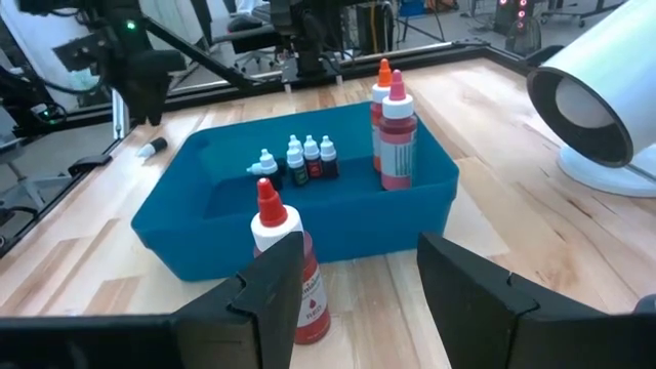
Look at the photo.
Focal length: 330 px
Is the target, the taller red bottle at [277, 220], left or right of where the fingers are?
left
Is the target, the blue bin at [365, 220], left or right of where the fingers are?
right
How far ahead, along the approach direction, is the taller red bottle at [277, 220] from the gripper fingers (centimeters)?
6.2 centimeters
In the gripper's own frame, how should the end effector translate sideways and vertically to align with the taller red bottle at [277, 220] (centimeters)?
3.8 centimeters left, 2.3 centimeters down
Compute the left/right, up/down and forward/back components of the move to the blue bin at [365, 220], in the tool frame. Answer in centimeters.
1.7 centimeters right, 5.8 centimeters down, 13.2 centimeters forward
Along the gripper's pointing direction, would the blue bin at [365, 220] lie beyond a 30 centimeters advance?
no
